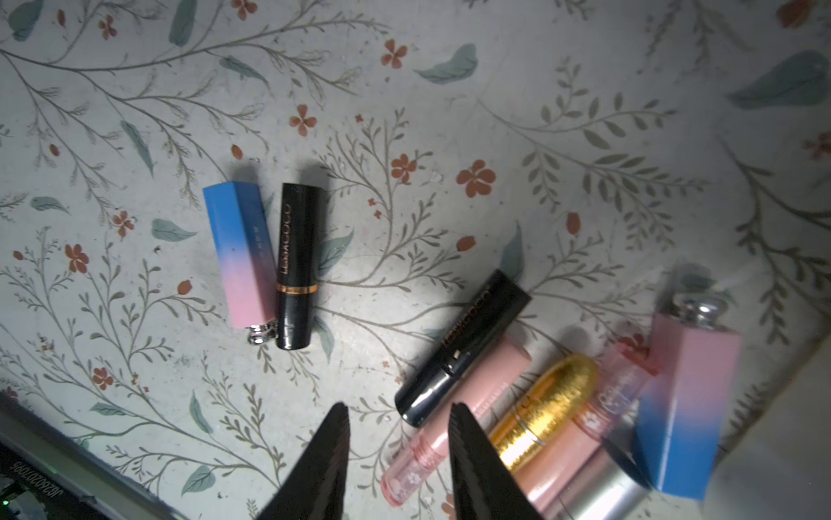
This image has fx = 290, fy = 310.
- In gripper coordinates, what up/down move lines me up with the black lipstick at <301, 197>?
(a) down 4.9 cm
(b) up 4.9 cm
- b
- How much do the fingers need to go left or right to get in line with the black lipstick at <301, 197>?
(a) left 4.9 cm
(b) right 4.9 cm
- a
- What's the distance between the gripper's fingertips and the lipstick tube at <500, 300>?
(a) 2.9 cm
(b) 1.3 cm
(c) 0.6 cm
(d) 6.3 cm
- d
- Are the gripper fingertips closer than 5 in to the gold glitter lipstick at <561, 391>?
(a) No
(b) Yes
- b
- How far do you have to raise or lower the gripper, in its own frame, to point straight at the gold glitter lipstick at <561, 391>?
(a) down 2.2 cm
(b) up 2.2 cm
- a
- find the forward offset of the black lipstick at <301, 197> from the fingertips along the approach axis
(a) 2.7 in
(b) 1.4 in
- a
